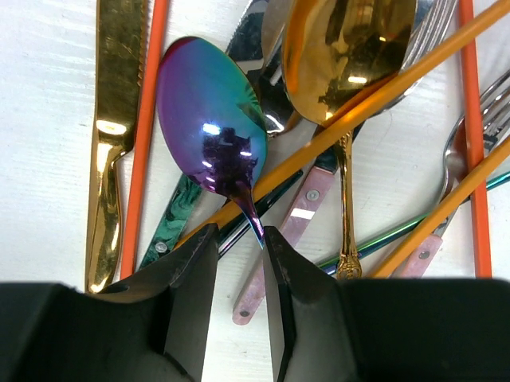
how long is the thing, the iridescent spoon at column 211, row 119
In centimetres, please. Answer in a sentence.
I'd guess 8.0 cm.
2 cm of clearance, enough for the iridescent spoon at column 211, row 119?
No.
how far away is the gold spoon at column 344, row 45 from the camera in this shot
In centimetres, please. Tell me briefly.
Approximately 10.5 cm.
How far does the gold utensil at column 121, row 17 lie from the point of view of this shot? In centimetres, please. Answer in a sentence.
It's roughly 12.1 cm from the lens.
